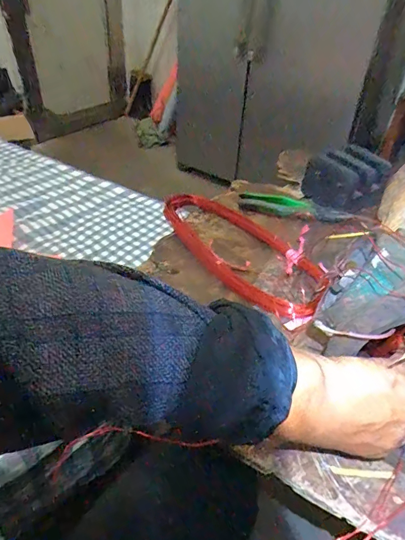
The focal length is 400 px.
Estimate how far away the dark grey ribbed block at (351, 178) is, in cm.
74.8
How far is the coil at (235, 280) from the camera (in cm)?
62.5
